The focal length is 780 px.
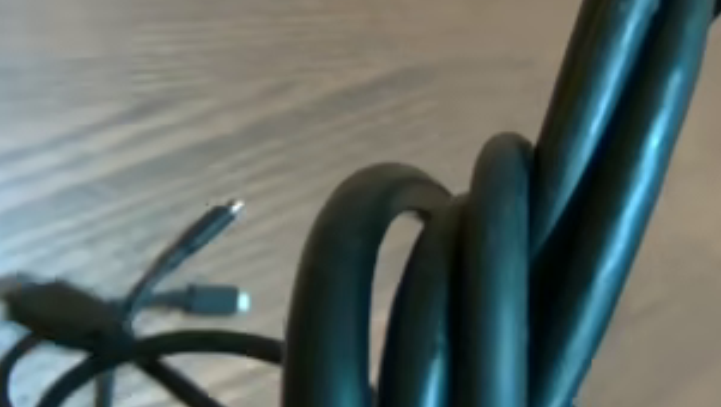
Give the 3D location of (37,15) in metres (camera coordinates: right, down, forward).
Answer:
(-0.132, -0.077, 0.342)

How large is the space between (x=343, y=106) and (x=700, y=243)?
322 millimetres

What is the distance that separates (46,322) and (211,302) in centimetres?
6.6

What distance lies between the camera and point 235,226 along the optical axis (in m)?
0.360

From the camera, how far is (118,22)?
36.2cm

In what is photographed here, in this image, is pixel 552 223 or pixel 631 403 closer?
pixel 552 223

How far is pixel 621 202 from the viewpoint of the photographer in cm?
7.6

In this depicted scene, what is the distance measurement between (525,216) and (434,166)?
0.366 metres

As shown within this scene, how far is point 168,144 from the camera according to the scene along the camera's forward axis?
0.356m

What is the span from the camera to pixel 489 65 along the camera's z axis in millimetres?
501

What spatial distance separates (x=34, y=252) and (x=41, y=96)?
0.066 m

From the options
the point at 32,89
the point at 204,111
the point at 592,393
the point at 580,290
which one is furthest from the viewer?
the point at 592,393

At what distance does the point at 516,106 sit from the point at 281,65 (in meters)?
0.171

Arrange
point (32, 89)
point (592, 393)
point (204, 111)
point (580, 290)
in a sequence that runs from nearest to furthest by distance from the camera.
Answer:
point (580, 290)
point (32, 89)
point (204, 111)
point (592, 393)

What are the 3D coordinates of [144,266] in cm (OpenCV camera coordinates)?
(-8.7, 2.7, 32.9)

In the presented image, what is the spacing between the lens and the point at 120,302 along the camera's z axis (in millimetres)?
319

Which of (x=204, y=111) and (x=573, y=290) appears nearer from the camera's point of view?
(x=573, y=290)

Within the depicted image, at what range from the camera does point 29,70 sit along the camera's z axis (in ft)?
1.091

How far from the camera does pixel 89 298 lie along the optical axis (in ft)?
1.027

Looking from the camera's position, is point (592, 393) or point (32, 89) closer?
point (32, 89)

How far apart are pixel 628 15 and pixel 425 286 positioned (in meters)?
0.035

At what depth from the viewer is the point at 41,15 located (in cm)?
34.4

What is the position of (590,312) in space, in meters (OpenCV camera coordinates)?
(0.023, 0.011, 0.076)
